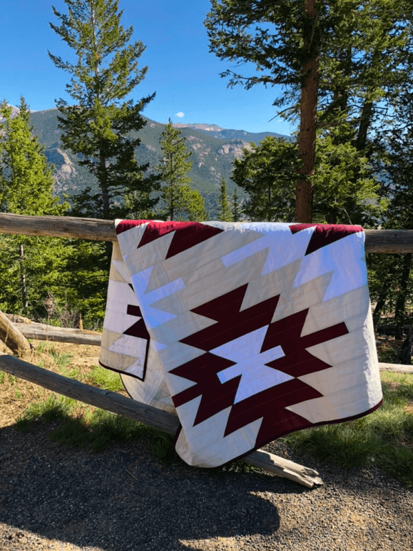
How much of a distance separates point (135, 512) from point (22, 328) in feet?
12.0

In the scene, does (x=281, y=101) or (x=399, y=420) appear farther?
(x=281, y=101)

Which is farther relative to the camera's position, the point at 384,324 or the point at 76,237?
the point at 384,324

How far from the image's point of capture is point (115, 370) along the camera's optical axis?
9.17ft

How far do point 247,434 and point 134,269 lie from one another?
1394 mm

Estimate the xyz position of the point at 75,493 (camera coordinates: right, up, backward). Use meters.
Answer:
(-0.97, -1.61, -2.46)

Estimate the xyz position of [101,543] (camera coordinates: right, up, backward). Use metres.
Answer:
(-0.66, -1.69, -2.11)

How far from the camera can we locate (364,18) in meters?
8.85

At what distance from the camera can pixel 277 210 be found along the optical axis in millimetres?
12086

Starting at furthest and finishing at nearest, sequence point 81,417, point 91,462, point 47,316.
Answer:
point 47,316 → point 81,417 → point 91,462

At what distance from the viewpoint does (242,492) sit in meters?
2.50

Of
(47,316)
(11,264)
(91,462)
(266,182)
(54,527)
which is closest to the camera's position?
(54,527)

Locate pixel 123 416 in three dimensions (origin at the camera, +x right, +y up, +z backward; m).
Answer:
(-0.73, -1.23, -2.92)

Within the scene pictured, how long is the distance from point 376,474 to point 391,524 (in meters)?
0.45

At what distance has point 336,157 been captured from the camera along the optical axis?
10.7 meters

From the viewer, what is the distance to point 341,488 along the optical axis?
8.36ft

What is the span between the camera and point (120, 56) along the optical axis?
51.0ft

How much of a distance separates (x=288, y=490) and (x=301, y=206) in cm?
899

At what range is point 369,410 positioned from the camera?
86.7 inches

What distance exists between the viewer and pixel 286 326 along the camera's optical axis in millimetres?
2293

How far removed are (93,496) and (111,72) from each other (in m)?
17.4

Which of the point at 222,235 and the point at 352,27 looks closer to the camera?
the point at 222,235

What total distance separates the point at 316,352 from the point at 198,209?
2994 cm
